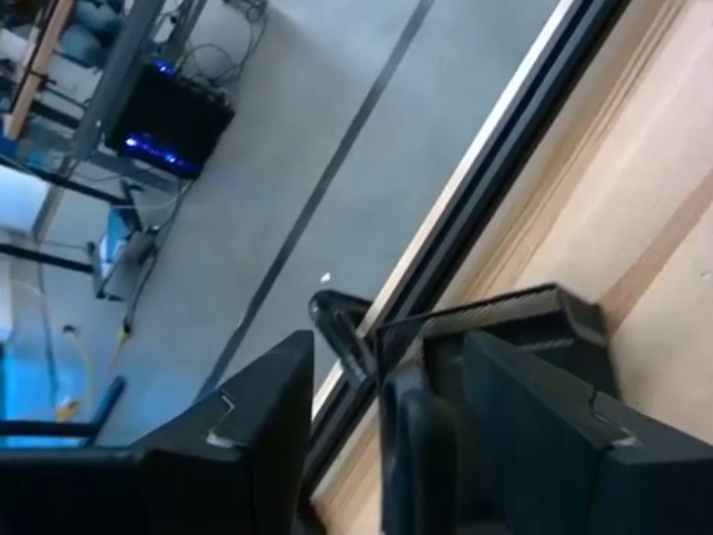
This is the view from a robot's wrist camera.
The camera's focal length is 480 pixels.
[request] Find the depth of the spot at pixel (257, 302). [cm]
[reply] 203.7 cm.
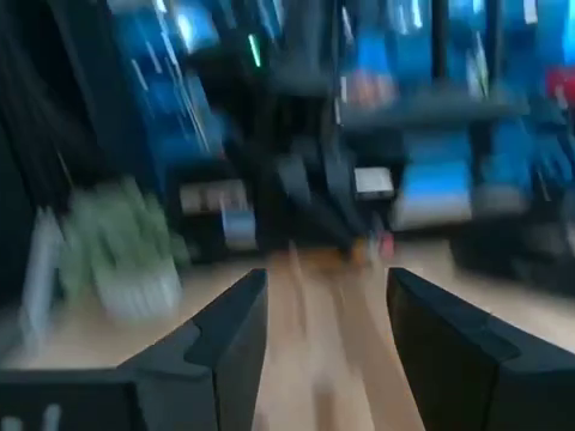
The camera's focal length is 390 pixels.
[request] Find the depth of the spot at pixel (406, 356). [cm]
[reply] 9.1 cm.
